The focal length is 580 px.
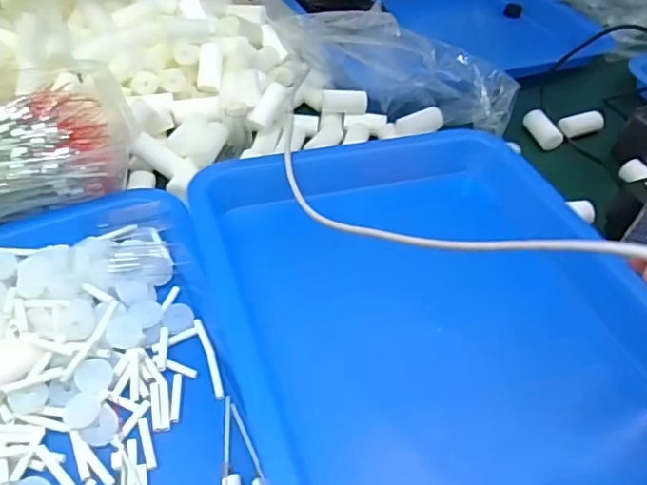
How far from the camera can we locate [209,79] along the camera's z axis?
52.4cm

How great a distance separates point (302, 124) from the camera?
20.99 inches

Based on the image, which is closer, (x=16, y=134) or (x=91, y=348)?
(x=91, y=348)

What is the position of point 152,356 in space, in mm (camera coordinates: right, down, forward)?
(-107, 71, 363)

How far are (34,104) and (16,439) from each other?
9.64 inches

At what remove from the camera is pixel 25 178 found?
14.90 inches

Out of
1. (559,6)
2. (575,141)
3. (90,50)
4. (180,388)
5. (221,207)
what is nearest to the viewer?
(180,388)

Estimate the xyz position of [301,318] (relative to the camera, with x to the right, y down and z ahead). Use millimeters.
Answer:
(-14, 48, 367)

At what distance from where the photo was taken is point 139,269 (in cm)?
39.8

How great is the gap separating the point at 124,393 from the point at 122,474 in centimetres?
4.9

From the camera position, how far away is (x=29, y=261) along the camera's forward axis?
0.379 meters

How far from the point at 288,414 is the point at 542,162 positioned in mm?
354

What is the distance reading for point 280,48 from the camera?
58.8 cm

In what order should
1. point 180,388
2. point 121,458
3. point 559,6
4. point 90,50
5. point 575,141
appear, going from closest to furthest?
point 121,458 < point 180,388 < point 90,50 < point 575,141 < point 559,6

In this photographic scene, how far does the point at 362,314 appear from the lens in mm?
369

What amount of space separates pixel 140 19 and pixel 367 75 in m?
0.215

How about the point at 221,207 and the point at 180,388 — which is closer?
the point at 180,388

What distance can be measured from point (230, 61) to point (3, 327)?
312mm

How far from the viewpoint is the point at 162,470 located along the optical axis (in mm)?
321

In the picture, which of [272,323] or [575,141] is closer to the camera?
[272,323]

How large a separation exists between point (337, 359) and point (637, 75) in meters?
0.482

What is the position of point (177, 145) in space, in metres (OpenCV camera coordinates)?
(-0.122, -0.081, 0.482)

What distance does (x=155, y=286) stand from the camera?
0.399 m
